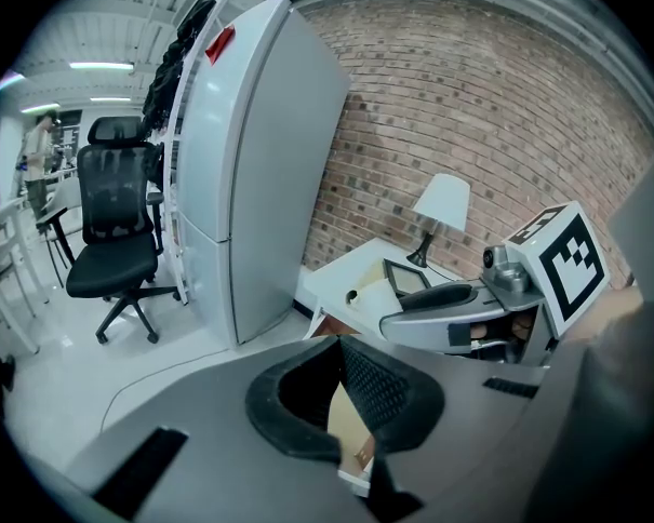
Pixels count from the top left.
The depth of the spot at pixel (285, 189) is 0.643 metres.
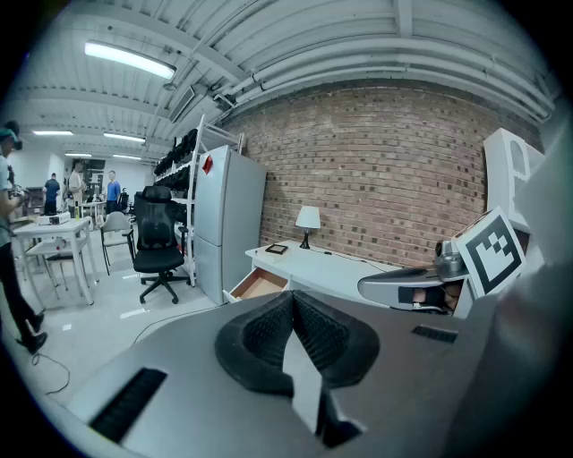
The depth of the spot at pixel (230, 259) is 1.233 metres.
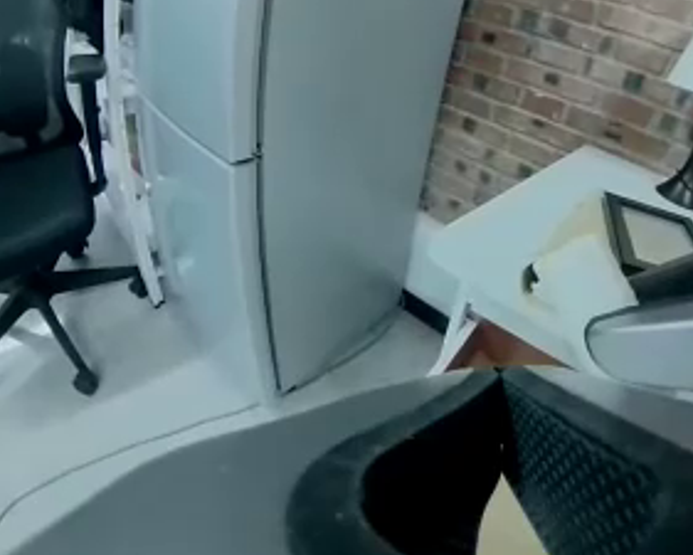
The depth of the spot at pixel (524, 40) is 0.664 metres.
